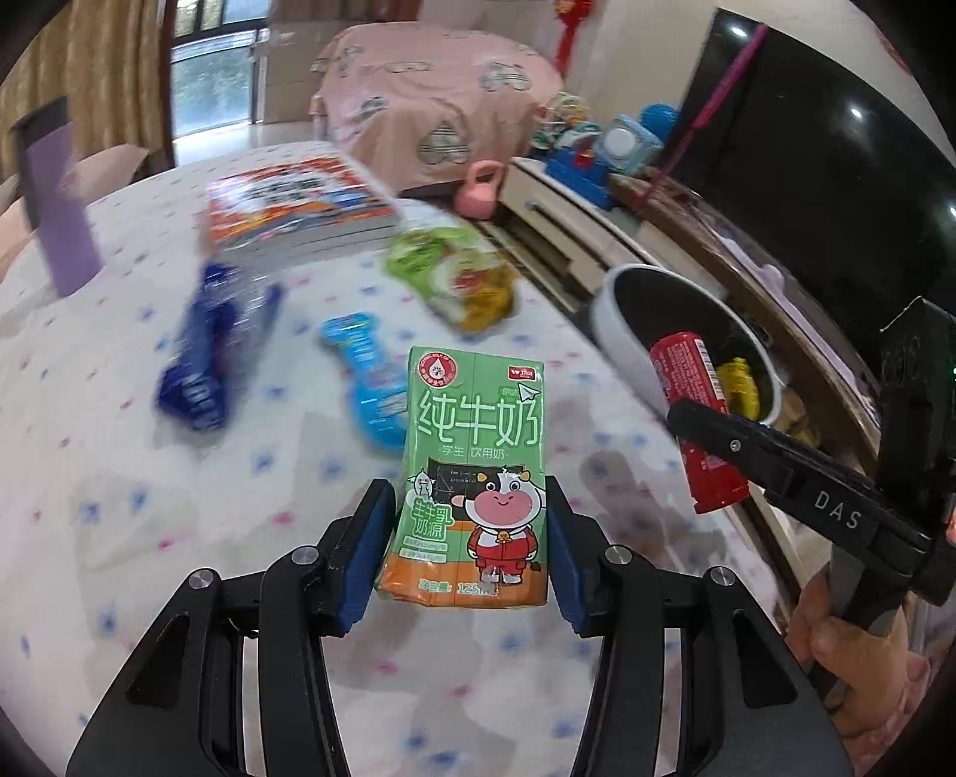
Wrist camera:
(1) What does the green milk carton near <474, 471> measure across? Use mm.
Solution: It's about 42 mm across.
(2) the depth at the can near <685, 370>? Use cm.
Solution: Around 15.5 cm.
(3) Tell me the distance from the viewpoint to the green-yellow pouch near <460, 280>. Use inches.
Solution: Depth: 9.9 in.
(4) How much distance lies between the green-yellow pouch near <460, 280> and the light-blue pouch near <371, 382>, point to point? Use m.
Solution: Approximately 0.105 m.
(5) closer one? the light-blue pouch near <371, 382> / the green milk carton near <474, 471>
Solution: I'd say the green milk carton.
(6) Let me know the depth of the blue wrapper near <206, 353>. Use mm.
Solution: Depth: 155 mm.
